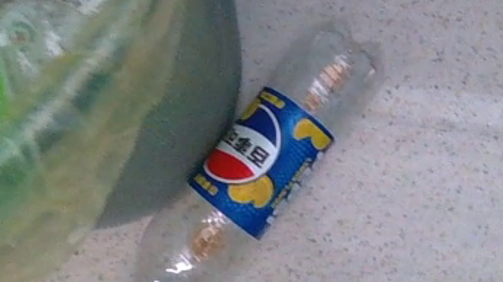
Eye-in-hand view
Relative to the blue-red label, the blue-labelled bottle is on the left in the image.
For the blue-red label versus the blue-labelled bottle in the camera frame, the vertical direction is up.
